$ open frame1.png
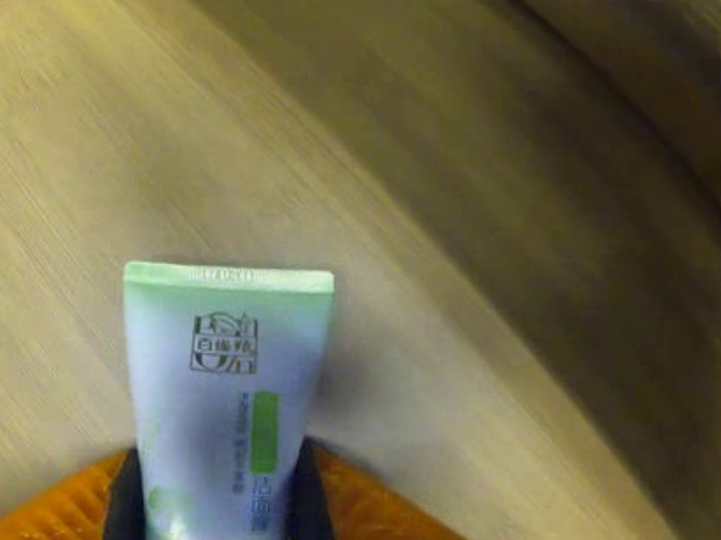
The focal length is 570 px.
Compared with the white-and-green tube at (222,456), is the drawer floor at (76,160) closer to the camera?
No
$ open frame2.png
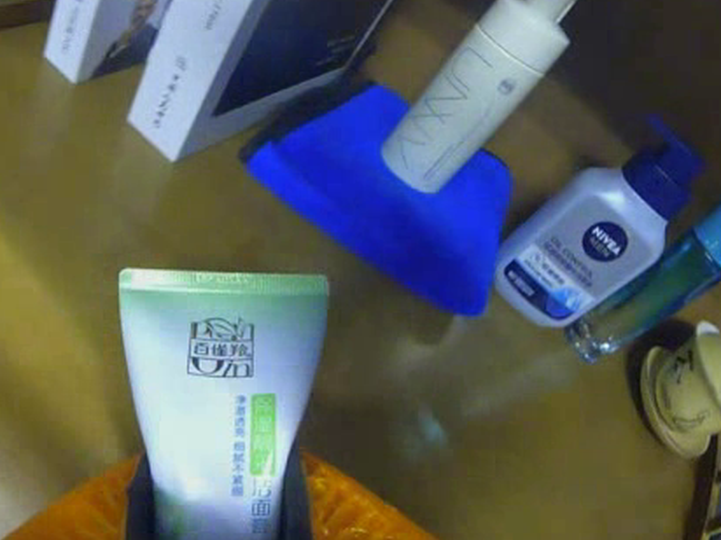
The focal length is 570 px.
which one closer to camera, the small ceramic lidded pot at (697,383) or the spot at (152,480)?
The spot at (152,480)
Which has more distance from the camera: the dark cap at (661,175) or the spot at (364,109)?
The spot at (364,109)
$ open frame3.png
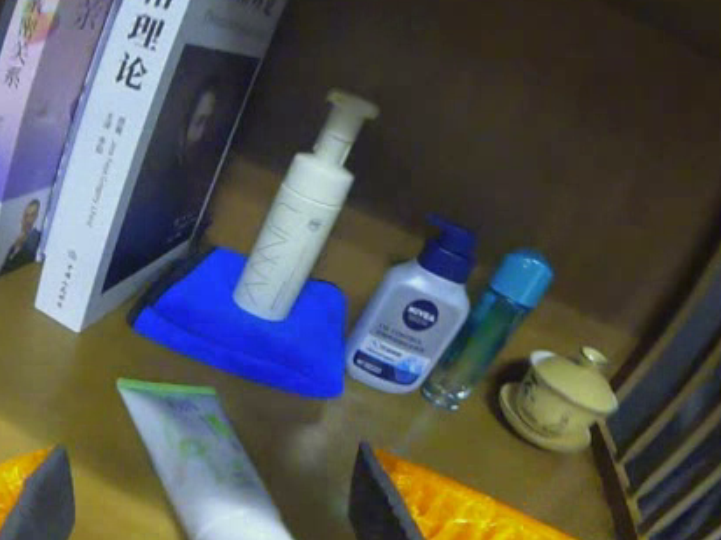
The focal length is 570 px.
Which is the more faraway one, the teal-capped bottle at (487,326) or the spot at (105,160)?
The teal-capped bottle at (487,326)
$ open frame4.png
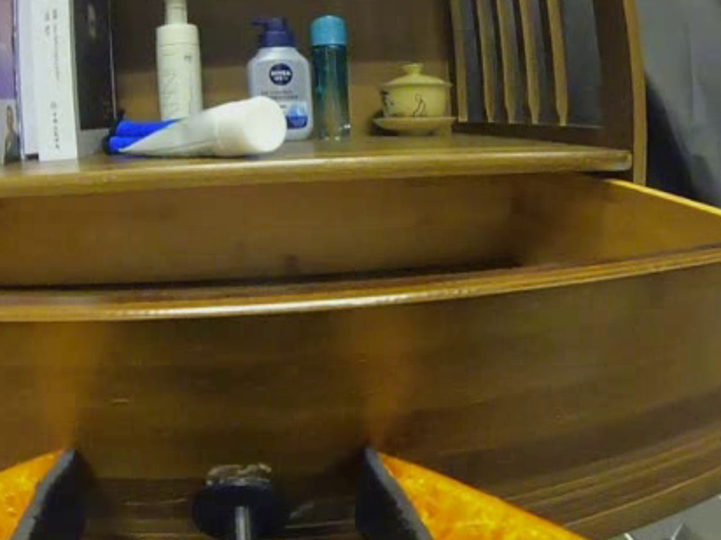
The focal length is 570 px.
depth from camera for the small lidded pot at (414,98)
54.5 cm
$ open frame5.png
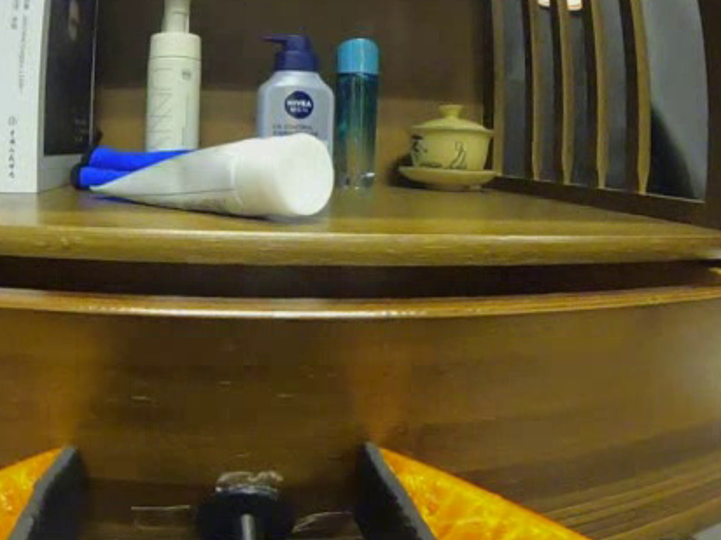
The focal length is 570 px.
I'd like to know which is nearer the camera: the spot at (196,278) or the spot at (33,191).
The spot at (196,278)
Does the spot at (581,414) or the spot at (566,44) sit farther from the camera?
The spot at (566,44)
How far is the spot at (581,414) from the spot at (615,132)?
29.3 cm
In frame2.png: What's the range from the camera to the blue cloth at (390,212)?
27.1 cm
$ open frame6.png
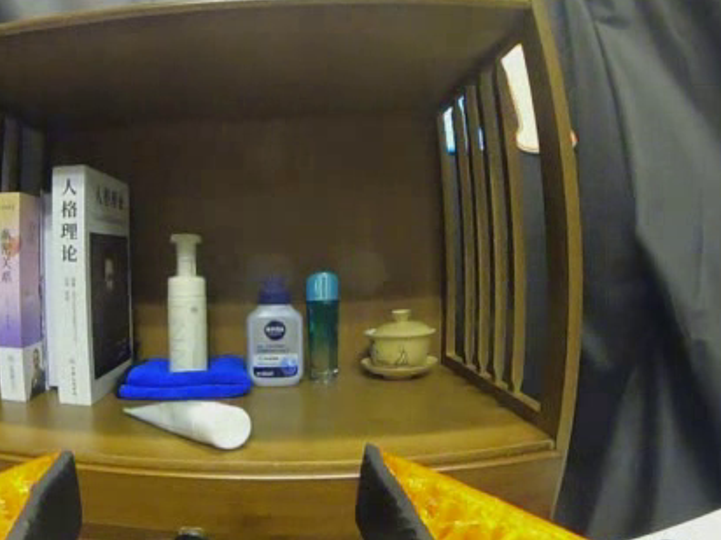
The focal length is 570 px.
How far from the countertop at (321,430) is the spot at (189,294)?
24.4 cm
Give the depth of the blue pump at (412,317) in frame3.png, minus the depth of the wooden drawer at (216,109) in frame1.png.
19.0 cm
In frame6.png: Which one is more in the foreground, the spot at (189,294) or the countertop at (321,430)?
The countertop at (321,430)
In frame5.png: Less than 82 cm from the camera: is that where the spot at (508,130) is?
Yes
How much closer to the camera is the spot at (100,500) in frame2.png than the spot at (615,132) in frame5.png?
27.5 cm
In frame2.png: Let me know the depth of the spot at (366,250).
26.7 cm
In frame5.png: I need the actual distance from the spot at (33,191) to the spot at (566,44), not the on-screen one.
42.4 cm
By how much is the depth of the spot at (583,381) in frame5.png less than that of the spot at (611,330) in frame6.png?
99.7 cm
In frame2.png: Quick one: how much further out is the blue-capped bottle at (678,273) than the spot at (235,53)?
5.2 cm
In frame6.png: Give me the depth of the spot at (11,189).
56.5 cm
